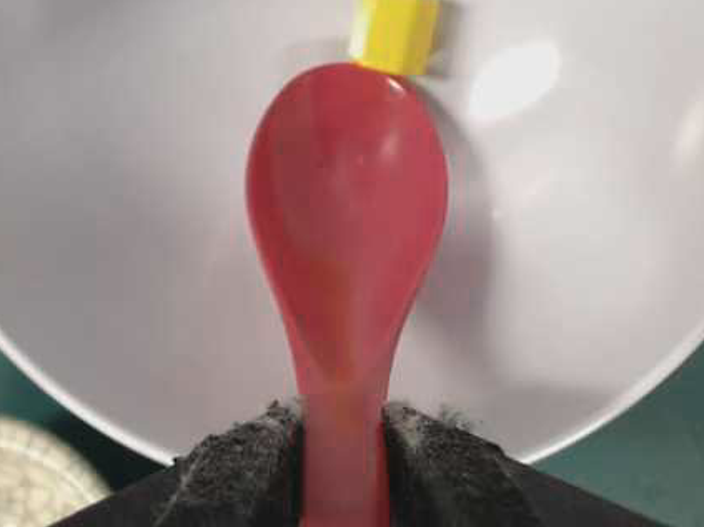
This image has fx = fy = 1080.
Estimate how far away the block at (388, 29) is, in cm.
23.1
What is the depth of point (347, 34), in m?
0.226
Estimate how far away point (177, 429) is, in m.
0.201
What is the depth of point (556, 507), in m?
0.105
